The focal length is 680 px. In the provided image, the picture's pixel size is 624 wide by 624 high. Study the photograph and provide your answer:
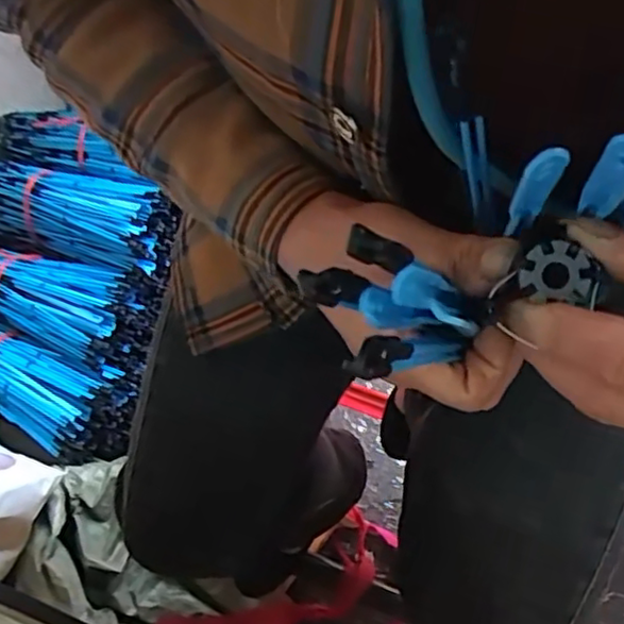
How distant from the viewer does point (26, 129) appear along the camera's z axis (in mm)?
986

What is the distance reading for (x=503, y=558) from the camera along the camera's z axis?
414 mm

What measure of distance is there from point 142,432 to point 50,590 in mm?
459

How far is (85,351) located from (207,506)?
1.520 feet

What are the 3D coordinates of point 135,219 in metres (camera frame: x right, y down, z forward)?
(-0.223, -0.116, 0.892)

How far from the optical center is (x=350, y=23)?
215mm

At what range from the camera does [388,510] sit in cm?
96.7

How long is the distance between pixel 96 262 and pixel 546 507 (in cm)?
69.9

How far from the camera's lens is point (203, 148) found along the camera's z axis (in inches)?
11.95

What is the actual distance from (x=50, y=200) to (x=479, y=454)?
0.678 metres

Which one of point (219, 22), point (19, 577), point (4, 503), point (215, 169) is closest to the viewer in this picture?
point (219, 22)

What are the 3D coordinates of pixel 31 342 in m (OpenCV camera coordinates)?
(-0.375, 0.044, 0.936)

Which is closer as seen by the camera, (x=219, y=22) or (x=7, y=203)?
(x=219, y=22)

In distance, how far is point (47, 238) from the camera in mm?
960

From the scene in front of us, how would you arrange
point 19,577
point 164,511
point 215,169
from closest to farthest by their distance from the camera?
1. point 215,169
2. point 164,511
3. point 19,577

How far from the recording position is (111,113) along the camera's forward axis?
0.319 m

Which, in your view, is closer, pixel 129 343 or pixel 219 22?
pixel 219 22

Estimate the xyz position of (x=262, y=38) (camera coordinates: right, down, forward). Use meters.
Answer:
(-0.016, -0.091, 0.236)

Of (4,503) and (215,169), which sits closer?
(215,169)

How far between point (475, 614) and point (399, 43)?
0.342 m

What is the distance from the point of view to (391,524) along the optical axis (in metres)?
0.957

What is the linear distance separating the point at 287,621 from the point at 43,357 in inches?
18.94

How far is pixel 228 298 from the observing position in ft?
1.483
